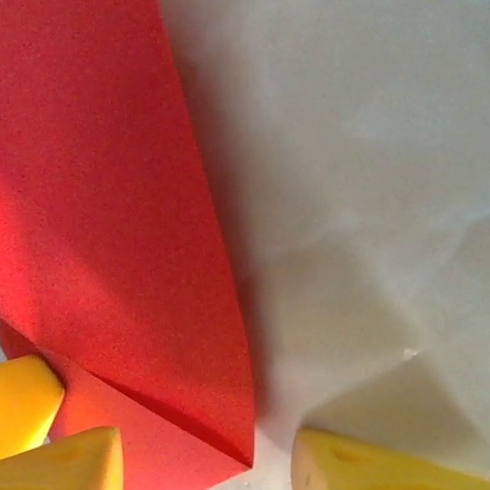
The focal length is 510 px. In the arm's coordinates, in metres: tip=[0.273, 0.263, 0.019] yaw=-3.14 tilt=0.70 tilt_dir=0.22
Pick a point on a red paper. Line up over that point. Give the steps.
Red paper: pixel (19, 62)
Going straight down, the gripper lands at: (226, 433)
Gap right in the image: about -0.044 m
Gap up in the image: about 0.061 m
Image right, in the arm's axes = (cos(yaw), sin(yaw)) = (cos(-3.14), sin(-3.14)) = (-1.000, -0.002)
Image up, in the arm's axes = (-sin(yaw), cos(yaw)) = (0.002, -1.000)
Move = gap right * image right + gap up * image up = -0.044 * (-1.000, -0.002) + 0.061 * (0.002, -1.000) = (0.044, -0.061) m
Target = tip + move = (0.273, 0.263) + (0.044, -0.061) = (0.317, 0.202) m
Distance to move = sqrt(0.044^2 + (-0.061)^2) = 0.075 m
Already lined up (within 0.02 m)? 0.075 >= 0.02, so no
